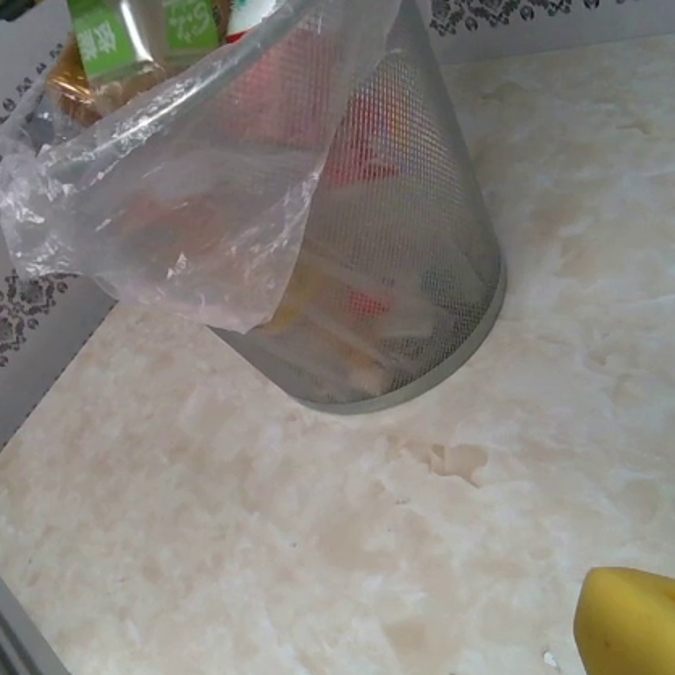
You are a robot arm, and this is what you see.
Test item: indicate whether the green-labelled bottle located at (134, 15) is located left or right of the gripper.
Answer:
left
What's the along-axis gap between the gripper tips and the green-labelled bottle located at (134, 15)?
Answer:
11.0 inches
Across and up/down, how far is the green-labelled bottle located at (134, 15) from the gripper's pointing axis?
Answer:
left 2.4 inches, up 3.5 inches
